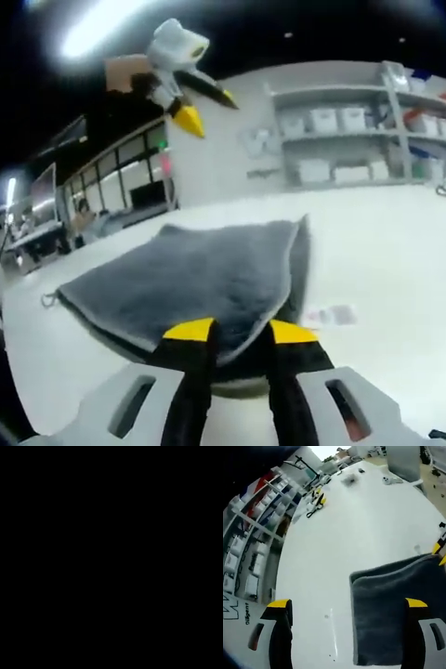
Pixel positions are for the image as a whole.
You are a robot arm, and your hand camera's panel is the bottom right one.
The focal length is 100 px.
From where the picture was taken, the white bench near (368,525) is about 39 centimetres away.
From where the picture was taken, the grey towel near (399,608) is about 20 centimetres away.
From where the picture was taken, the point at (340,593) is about 36 centimetres away.
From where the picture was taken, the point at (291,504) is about 304 centimetres away.
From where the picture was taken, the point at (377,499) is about 41 centimetres away.
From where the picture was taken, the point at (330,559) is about 45 centimetres away.
